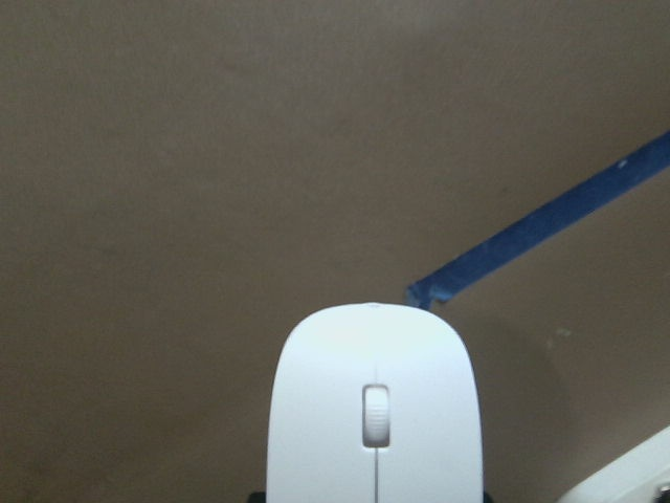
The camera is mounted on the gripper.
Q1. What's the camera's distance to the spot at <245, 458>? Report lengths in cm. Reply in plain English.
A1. The photo places the spot at <245, 458> at a depth of 15.8 centimetres.

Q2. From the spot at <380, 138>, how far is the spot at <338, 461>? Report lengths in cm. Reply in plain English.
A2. The 3D distance between the spot at <380, 138> and the spot at <338, 461> comes to 9.5 centimetres.

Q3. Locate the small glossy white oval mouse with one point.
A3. <374, 410>

